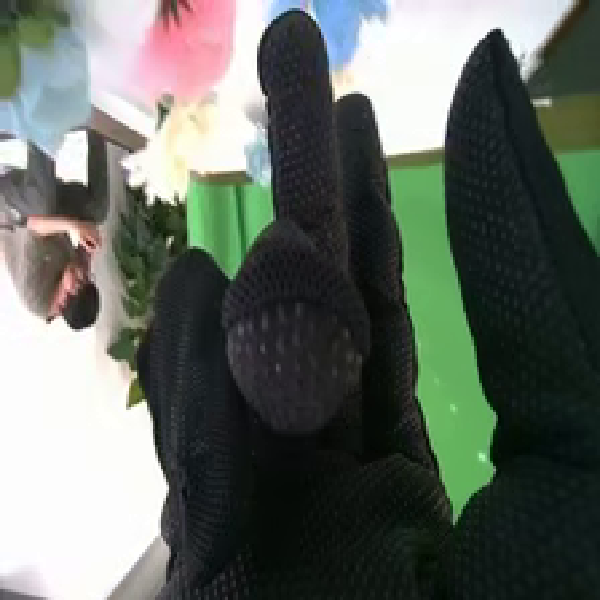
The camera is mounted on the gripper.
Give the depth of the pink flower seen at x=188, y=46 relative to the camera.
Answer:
126 mm
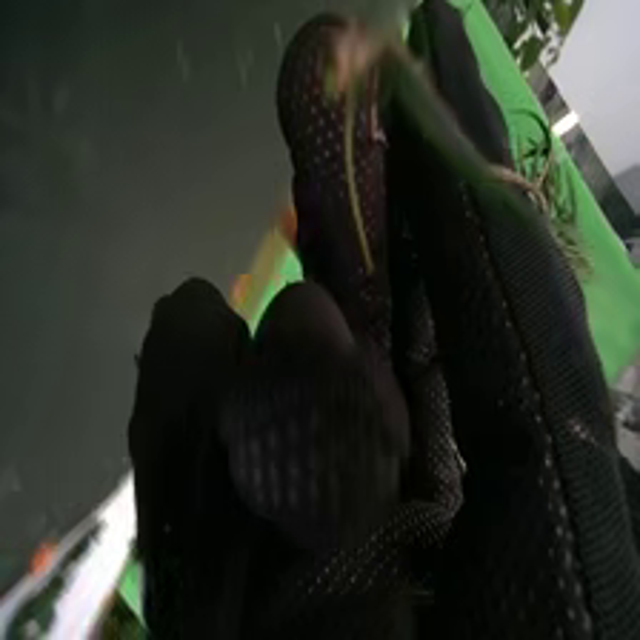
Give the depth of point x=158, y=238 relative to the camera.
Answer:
158 mm
